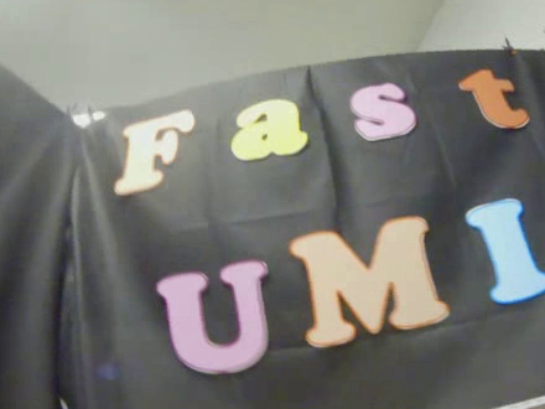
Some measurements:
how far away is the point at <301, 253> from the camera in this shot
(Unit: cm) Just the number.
107.8
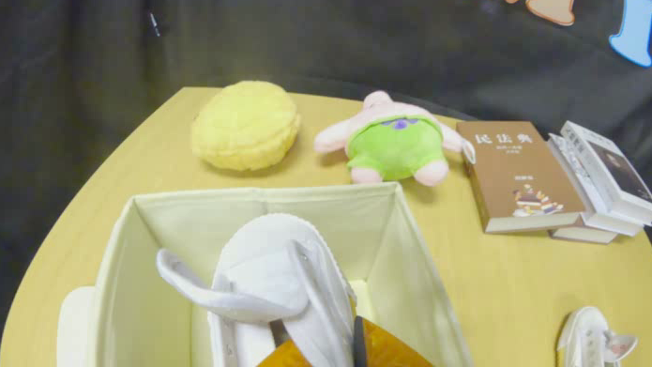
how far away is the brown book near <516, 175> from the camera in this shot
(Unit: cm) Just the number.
43.2
